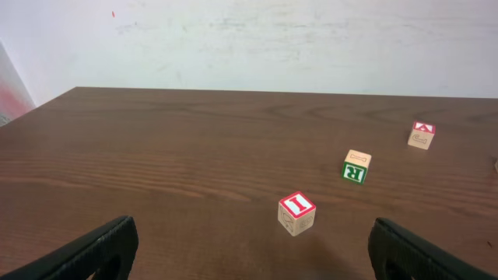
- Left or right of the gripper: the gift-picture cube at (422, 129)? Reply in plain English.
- In the photo, the gift-picture cube at (422, 129) is found to the right of the gripper.
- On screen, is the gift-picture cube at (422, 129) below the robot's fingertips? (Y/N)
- N.
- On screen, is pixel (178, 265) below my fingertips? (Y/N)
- Y.
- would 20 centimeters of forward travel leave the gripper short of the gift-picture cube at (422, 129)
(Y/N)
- Y
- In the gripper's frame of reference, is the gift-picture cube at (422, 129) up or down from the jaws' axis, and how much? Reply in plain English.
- The TCP, moving up or down in the end effector's frame to center on the gift-picture cube at (422, 129), needs to go 8.5 centimeters down.
